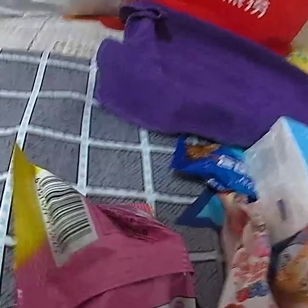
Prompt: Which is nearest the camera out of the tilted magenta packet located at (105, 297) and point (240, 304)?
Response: The tilted magenta packet located at (105, 297).

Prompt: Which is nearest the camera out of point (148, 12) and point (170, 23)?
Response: Point (148, 12).

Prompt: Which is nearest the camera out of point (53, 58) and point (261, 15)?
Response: Point (53, 58).

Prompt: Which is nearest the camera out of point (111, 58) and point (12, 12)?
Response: Point (111, 58).

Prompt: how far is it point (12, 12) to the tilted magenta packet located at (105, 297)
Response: About 0.351m.

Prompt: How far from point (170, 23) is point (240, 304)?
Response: About 0.326m.

